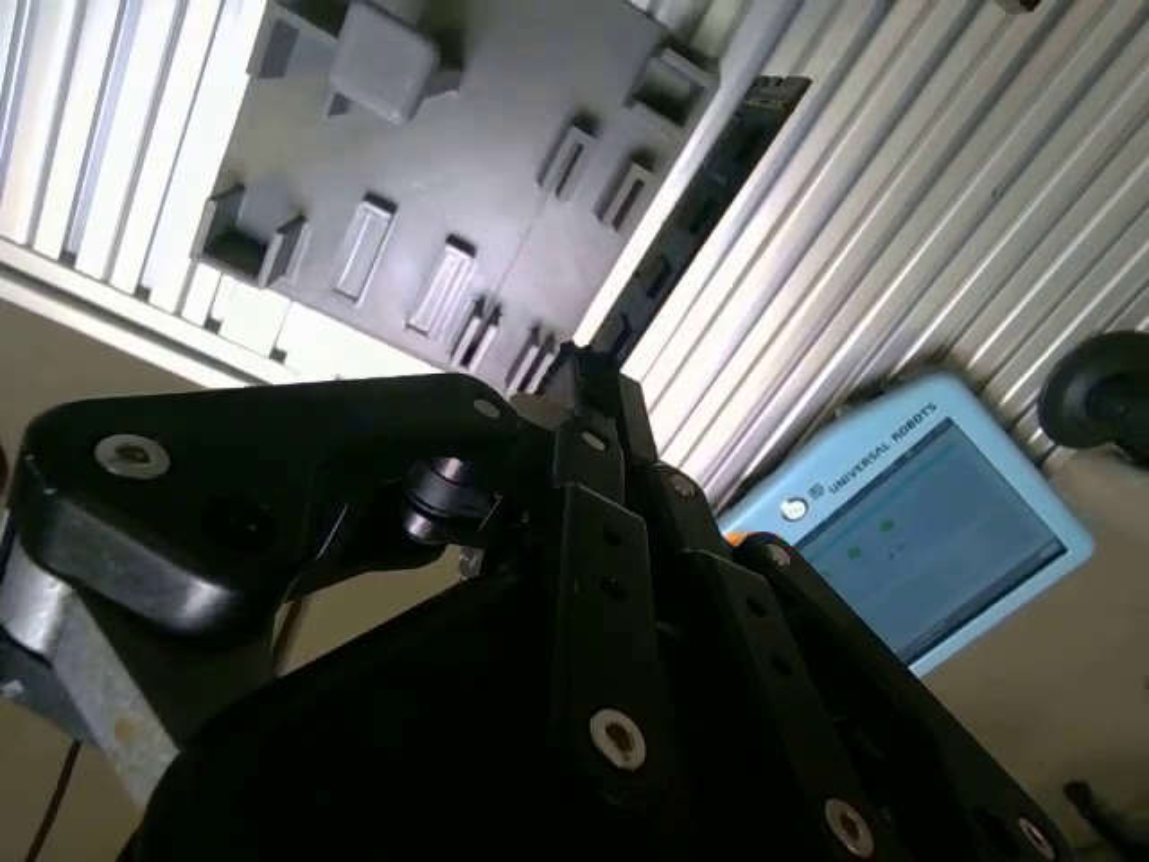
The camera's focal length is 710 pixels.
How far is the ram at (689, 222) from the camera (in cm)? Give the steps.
Actual size ≈ 7.0 cm
Opposite edges: (607, 349), (783, 80)
Size in the image = √((783 - 607)² + (349 - 80)²) = 321 px
Distance from the camera = focal length · actual size / size in the image = 710 · 7.0 / 321 = 15.5 cm
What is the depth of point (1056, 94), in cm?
37.5
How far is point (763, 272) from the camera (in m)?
0.414
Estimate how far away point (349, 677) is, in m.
0.067
